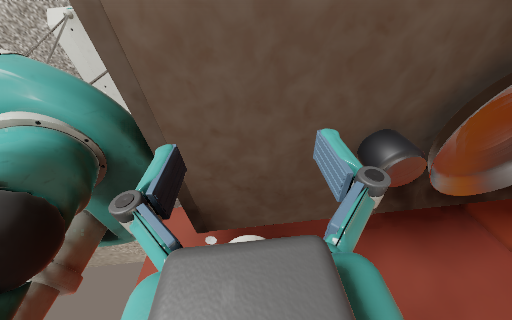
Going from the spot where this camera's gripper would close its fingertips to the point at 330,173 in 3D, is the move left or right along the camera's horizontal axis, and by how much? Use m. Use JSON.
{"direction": "right", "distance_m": 0.051}

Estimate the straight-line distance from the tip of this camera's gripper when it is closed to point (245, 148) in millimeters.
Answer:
247

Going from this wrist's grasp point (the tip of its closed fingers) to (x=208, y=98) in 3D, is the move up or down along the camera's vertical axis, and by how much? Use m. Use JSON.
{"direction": "up", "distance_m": 0.095}

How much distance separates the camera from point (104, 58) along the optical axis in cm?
26.3

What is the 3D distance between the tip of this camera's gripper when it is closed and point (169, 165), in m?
0.054

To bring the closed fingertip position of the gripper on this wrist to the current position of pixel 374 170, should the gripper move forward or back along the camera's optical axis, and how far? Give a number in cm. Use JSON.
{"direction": "back", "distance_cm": 4.3}

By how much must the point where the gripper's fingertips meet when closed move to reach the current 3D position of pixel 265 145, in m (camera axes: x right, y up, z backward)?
(0.025, 0.022, -0.245)

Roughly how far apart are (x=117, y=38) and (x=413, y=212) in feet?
6.570

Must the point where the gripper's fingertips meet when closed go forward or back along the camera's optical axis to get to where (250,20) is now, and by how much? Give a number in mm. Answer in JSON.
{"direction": "forward", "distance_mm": 112}

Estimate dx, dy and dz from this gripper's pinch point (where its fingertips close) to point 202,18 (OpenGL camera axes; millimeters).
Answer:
(-64, 177, -107)

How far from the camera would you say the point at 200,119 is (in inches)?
13.14

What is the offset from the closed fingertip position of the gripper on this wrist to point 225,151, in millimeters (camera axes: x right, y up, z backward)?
(-57, 10, -247)

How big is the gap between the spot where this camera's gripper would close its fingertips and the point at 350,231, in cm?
8.2

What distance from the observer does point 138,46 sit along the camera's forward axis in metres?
0.258

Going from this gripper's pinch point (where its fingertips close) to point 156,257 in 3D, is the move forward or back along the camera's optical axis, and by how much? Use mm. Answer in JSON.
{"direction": "back", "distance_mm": 60}

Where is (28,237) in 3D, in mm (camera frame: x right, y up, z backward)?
(-228, -78, -186)

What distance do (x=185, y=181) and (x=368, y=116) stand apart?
1.332ft

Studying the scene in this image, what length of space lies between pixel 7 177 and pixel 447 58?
62.5 cm

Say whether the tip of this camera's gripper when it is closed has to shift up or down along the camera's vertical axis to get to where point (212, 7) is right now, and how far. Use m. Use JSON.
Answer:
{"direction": "up", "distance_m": 0.186}

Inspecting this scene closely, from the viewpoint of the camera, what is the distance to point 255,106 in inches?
12.82
